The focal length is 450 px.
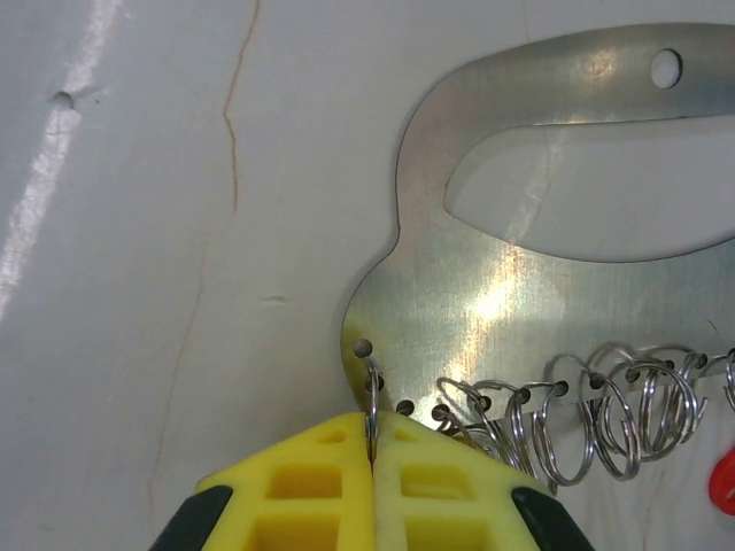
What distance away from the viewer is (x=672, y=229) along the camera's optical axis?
0.11 metres

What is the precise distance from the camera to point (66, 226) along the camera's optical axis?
3.14 inches

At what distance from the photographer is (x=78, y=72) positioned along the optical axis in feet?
0.25

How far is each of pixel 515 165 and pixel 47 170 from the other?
8.8 centimetres

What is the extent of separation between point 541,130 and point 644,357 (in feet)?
0.21

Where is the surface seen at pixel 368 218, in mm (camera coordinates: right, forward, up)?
(1, 91, 11)

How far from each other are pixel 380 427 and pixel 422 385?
2.1 cm

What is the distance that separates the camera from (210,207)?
84mm

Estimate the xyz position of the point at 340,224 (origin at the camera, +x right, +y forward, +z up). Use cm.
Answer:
(-0.5, 9.0, 1.0)

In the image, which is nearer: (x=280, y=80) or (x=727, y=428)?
(x=280, y=80)

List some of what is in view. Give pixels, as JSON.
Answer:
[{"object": "split ring", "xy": [372, 404]}]

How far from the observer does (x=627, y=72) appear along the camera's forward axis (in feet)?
0.31

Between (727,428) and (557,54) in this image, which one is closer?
(557,54)

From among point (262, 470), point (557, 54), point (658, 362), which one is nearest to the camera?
point (262, 470)

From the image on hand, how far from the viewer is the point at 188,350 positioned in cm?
8.9

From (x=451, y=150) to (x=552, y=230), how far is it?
0.098 feet

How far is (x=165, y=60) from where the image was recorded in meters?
0.08

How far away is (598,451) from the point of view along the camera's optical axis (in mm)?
114
